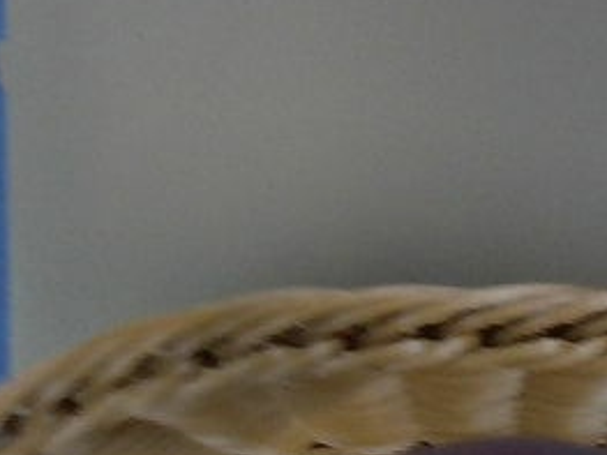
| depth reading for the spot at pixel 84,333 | 27.7 centimeters. |
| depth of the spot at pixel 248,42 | 28.2 centimeters. |
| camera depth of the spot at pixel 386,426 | 24.1 centimeters. |
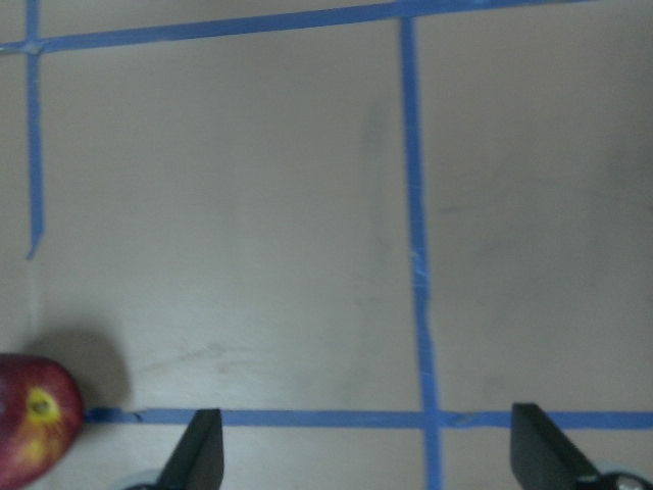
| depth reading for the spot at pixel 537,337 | 26.5 centimeters. |
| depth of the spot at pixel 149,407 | 29.5 centimeters. |
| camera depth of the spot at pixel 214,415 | 14.0 centimeters. |
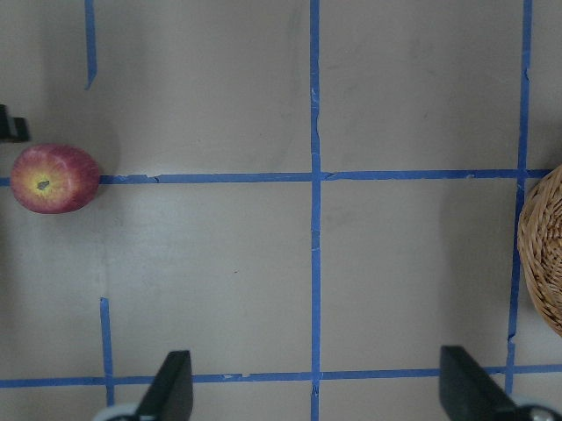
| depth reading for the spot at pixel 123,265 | 46.8 centimeters. |
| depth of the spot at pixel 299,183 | 46.2 centimeters. |
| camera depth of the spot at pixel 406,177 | 46.4 centimeters. |
